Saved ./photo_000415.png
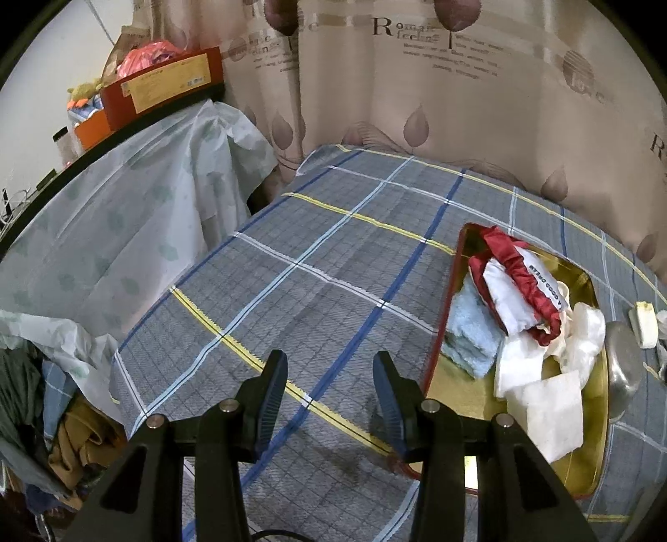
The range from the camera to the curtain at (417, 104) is 368 mm.
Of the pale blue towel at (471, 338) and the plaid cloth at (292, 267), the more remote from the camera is the plaid cloth.
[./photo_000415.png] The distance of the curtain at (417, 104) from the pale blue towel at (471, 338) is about 434 mm.
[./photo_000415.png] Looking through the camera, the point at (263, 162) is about 708 mm away.
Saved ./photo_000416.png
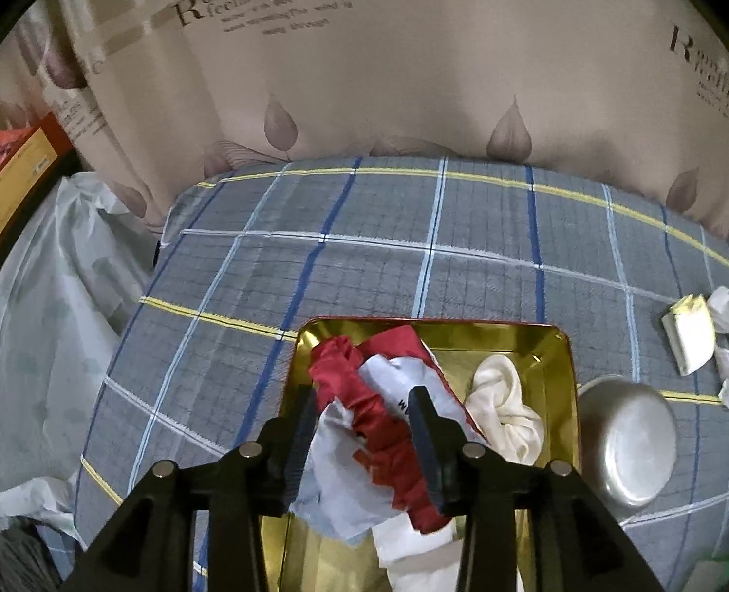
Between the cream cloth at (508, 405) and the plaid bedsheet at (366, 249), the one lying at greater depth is the plaid bedsheet.
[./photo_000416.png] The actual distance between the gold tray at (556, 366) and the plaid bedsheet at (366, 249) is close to 190 mm.
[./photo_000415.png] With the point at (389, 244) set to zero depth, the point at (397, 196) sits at 64 mm.
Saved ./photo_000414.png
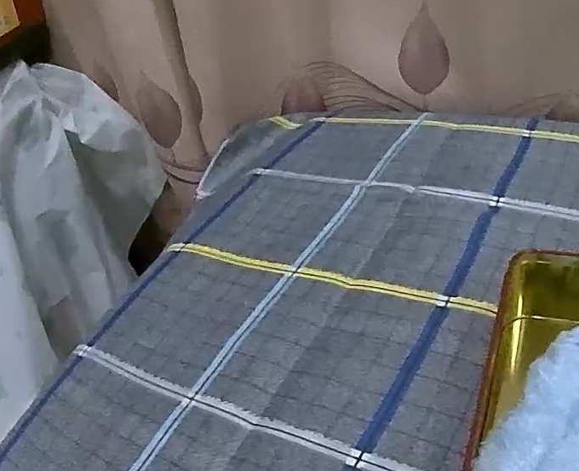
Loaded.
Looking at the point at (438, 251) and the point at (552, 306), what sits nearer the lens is the point at (552, 306).
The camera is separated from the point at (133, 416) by 276 mm.
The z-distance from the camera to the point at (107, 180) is 800 mm.
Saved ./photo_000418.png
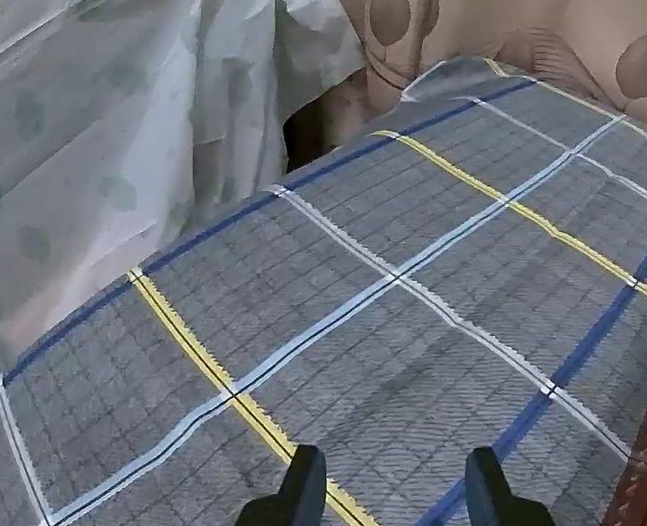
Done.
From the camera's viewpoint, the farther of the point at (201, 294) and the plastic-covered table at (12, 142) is the plastic-covered table at (12, 142).
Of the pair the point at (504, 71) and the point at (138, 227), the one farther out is the point at (138, 227).
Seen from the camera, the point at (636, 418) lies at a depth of 191 mm.
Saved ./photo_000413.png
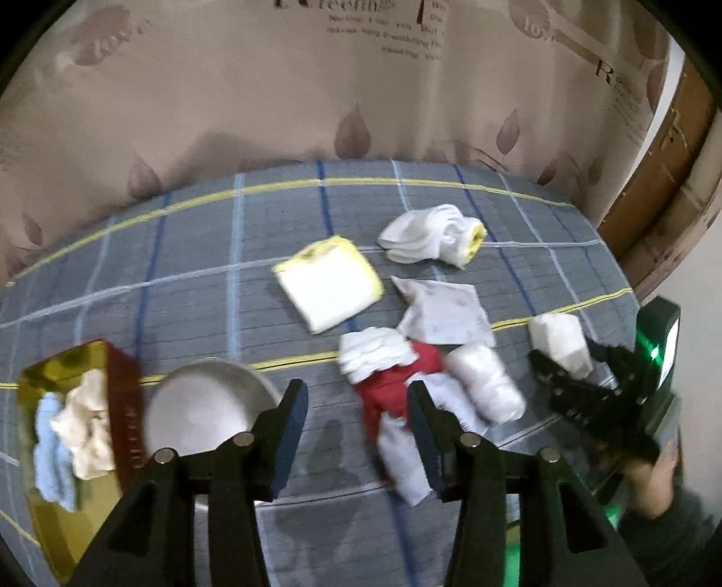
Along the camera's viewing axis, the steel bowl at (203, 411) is 151 mm out.
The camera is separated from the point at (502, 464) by 61 mm.
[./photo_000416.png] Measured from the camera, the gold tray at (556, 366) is 165 mm away.
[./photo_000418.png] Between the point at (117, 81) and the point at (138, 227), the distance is 212 mm.
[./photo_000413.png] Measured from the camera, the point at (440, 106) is 289 mm away.
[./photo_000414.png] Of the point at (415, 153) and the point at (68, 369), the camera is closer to the point at (68, 369).
